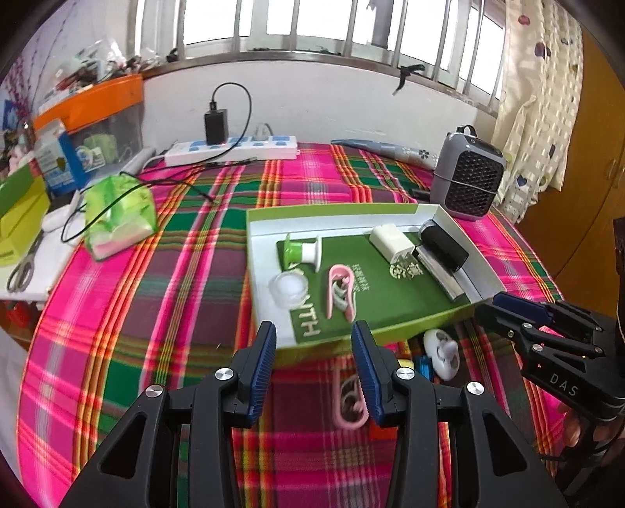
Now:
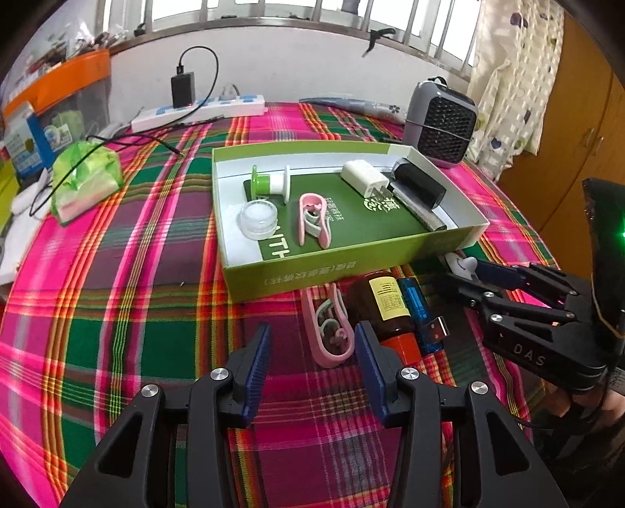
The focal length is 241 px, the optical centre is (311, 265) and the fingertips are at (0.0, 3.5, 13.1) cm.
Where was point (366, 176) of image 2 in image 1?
[393, 245]
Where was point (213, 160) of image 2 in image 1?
[248, 219]
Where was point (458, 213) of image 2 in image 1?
[478, 278]
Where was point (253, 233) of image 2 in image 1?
[285, 304]
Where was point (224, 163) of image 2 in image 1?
[258, 222]
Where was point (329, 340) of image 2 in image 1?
[348, 409]
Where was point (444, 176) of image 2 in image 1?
[467, 239]
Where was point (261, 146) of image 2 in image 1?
[294, 207]
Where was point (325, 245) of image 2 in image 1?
[350, 320]
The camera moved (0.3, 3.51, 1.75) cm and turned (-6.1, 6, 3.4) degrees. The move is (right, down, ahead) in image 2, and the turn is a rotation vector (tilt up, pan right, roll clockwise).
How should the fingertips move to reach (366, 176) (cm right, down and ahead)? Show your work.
Same point in image 1: (393, 245)
Lens distortion: too large to triangulate
Depth ≈ 21.8 cm
Right of the camera ≈ 5.3 cm
Down from the camera ≈ -8.6 cm
Offset = (right, down, depth) - fingertips = (5.3, -8.6, 21.8) - (0.0, 3.5, 13.1) = (5.3, -12.1, 8.7) cm
If I closed now, would that point be between the fingertips? no
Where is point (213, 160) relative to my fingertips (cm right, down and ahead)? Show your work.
Same point in image 1: (248, 219)
Lens distortion: too large to triangulate
Depth ≈ 18.0 cm
Right of the camera ≈ -8.4 cm
Down from the camera ≈ -9.0 cm
Offset = (right, down, depth) - fingertips = (-8.4, -9.0, 18.0) - (0.0, 3.5, 13.1) = (-8.4, -12.5, 4.9) cm
If I closed now, would that point be between the fingertips? no
